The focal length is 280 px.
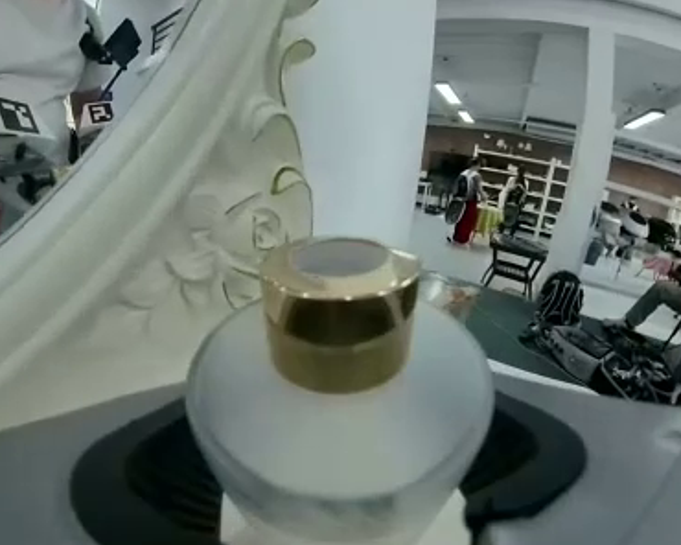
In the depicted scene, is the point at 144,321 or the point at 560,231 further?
the point at 560,231

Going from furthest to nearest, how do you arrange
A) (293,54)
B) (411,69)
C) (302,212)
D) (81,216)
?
(411,69), (302,212), (293,54), (81,216)

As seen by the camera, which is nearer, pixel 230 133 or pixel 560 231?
pixel 230 133

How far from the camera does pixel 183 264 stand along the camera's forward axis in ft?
0.595

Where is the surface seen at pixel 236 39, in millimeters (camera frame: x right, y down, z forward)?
(-70, -159, 145)

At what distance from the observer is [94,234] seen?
12.0 cm

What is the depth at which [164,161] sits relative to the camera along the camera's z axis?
0.458 feet

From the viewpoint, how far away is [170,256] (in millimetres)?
171

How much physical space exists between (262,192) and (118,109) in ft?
0.409

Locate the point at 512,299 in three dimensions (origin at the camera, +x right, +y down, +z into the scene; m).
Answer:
(1.724, 0.290, 2.580)

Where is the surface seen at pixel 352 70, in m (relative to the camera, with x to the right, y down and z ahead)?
(0.019, -0.270, 0.318)

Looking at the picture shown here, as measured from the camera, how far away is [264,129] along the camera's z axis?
0.199m

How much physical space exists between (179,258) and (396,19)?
560 mm

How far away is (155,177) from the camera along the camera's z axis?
138 mm

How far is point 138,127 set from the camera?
12.8cm

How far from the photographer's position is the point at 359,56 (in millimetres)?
321

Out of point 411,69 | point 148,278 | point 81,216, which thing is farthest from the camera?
point 411,69

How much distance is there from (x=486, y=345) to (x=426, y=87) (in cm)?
180.4

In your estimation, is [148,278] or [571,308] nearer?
[148,278]

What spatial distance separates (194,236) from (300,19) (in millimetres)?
236

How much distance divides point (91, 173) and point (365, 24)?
0.402 metres

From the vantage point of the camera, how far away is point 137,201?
134 millimetres

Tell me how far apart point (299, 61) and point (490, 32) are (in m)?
3.057
